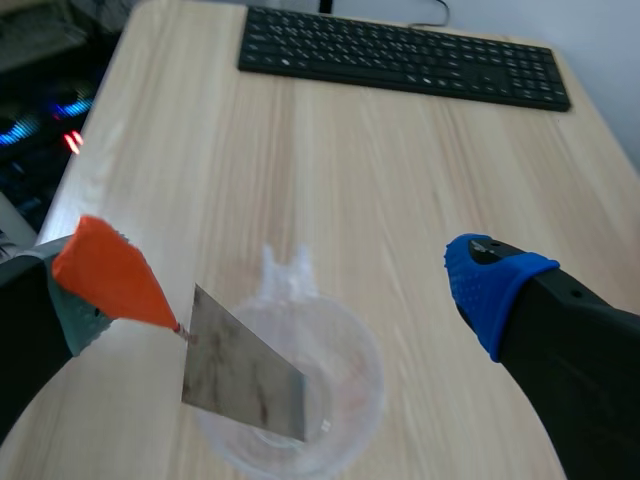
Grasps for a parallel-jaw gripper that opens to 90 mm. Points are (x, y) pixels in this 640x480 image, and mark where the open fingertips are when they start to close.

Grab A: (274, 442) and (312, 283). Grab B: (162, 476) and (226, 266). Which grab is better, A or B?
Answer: B

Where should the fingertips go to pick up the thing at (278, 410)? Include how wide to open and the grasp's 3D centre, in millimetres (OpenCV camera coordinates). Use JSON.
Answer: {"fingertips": [[161, 297], [289, 360]], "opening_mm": 60, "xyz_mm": [-42, 37, 161]}

